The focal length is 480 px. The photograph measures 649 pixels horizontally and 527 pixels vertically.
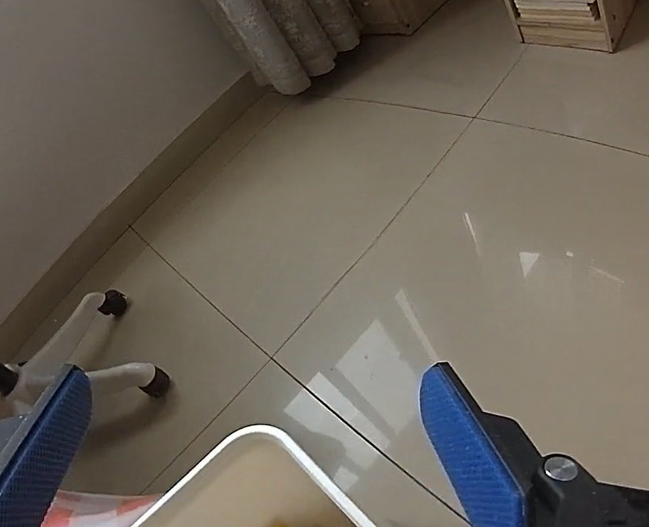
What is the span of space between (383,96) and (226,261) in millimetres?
532

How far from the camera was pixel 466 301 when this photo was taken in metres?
0.661

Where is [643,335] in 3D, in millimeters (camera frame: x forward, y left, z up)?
(497, -399, -90)

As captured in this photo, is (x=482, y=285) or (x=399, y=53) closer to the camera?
(x=482, y=285)

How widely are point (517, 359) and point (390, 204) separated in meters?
0.384

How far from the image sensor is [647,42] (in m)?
0.763

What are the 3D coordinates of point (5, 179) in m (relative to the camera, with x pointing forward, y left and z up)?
(1.043, 0.825, 0.217)

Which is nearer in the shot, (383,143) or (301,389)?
(301,389)

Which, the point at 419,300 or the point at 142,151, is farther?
the point at 142,151

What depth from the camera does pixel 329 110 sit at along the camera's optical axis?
1.154m

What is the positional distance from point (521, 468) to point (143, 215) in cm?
134.3

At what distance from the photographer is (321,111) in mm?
1178

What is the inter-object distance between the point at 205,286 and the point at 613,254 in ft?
2.434

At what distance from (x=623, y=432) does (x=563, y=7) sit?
31.87 inches

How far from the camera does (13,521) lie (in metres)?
0.062

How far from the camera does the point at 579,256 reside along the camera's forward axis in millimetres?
609

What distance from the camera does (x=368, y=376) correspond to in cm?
66.0

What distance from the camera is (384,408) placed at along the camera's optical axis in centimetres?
61.7

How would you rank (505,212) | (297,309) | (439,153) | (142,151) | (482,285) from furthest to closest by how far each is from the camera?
(142,151) > (439,153) > (297,309) > (505,212) > (482,285)

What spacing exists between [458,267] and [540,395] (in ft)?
0.793

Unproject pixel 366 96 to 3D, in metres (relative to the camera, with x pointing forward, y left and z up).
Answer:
(1.123, -0.110, 0.404)

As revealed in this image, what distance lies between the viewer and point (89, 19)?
103.1 cm

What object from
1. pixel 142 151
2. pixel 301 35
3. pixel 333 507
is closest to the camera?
pixel 333 507
